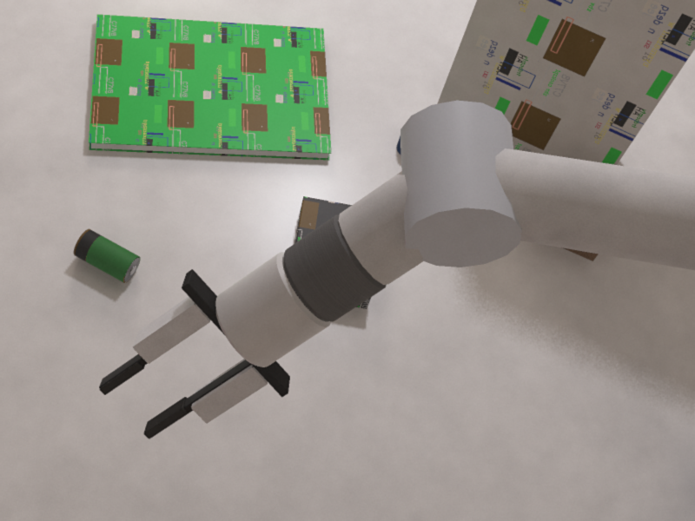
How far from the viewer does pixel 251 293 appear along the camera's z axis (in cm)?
65.8

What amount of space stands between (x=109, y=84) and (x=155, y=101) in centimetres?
4.5

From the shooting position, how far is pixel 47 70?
1015 mm

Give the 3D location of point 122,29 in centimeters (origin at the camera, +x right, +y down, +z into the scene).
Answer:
(-21.7, -22.2, 103.8)

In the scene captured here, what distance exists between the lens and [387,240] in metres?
0.63

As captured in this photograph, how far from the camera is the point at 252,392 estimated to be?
0.70m

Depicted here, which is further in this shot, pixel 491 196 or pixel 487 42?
pixel 487 42

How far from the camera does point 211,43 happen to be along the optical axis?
1.05m

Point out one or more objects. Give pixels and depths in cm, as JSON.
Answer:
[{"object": "book", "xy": [209, 89], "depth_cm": 102.1}]

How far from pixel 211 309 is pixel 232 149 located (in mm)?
353

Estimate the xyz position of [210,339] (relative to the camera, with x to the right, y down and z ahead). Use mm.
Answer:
(-115, 67, 910)

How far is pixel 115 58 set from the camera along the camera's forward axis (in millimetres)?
1020

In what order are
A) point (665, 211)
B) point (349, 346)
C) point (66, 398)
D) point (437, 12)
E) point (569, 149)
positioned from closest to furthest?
point (665, 211) < point (66, 398) < point (349, 346) < point (569, 149) < point (437, 12)

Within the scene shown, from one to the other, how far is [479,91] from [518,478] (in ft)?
1.18

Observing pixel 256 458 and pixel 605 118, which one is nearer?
pixel 256 458

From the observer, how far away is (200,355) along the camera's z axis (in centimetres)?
90.1

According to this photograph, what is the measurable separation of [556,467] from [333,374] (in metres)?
0.20

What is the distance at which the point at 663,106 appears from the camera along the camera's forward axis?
1119 millimetres
